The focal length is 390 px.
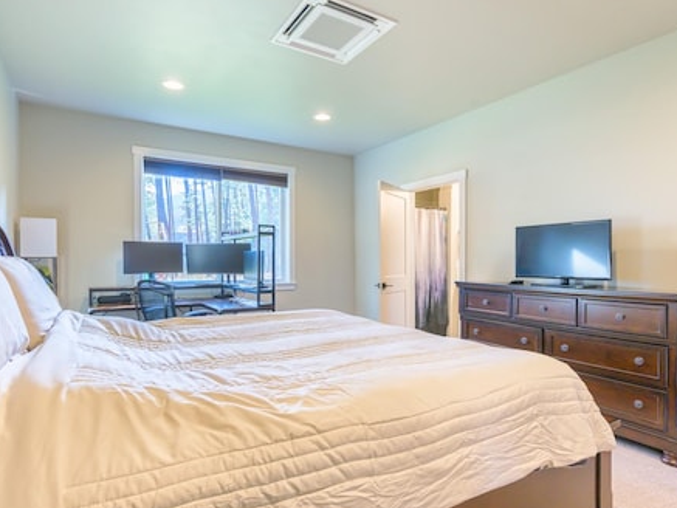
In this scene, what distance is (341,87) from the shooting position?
3.43m

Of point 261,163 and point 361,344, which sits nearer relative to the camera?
point 361,344

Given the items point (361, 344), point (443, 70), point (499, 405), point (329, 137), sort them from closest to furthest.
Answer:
point (499, 405)
point (361, 344)
point (443, 70)
point (329, 137)

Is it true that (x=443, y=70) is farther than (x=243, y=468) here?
Yes

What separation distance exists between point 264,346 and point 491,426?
37.1 inches

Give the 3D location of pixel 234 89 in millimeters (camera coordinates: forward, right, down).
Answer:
(3419, -913, -1436)

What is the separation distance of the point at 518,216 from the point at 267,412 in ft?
10.9

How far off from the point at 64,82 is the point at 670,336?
4720 millimetres

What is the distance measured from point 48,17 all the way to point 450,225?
502 centimetres

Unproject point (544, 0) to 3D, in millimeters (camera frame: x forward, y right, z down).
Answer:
(2348, 1199, -1472)

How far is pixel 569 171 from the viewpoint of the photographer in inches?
128

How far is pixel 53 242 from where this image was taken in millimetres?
3477

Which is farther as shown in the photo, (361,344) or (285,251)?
(285,251)

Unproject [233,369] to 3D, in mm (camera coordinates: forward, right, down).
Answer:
(1322, -367, 404)

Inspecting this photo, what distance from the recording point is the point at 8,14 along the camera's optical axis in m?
2.38

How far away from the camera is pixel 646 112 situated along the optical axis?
9.25ft

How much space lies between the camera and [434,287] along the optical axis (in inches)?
225

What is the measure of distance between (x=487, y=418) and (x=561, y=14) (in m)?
2.55

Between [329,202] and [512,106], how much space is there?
2.57 meters

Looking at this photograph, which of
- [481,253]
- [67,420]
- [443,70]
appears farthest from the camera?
[481,253]

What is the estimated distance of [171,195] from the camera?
175 inches

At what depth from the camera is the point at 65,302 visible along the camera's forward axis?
149 inches

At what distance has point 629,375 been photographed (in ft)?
7.82
